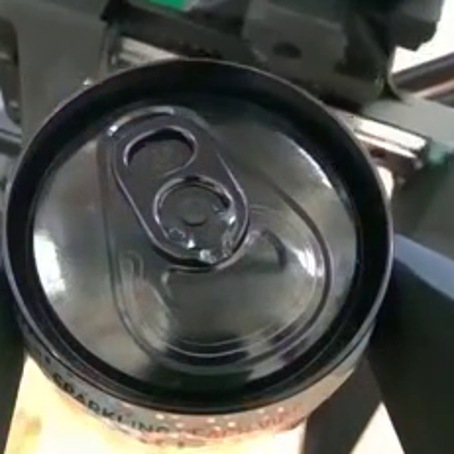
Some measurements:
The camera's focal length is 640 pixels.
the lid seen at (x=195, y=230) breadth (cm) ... 4.3
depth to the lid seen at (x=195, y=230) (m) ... 0.088
